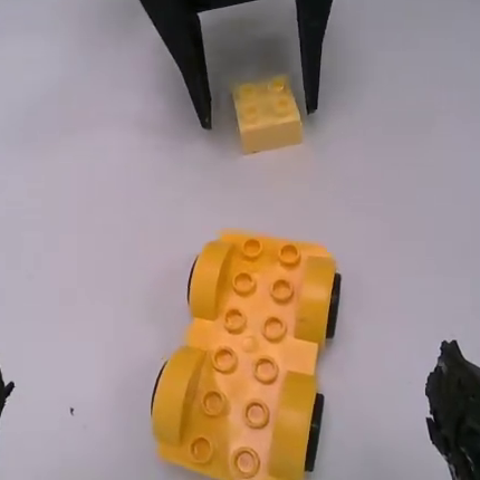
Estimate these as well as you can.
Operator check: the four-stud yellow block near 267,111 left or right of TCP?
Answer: Looks like right.
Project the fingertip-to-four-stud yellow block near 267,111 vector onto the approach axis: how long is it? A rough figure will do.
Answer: Roughly 16 centimeters ahead of the tips.
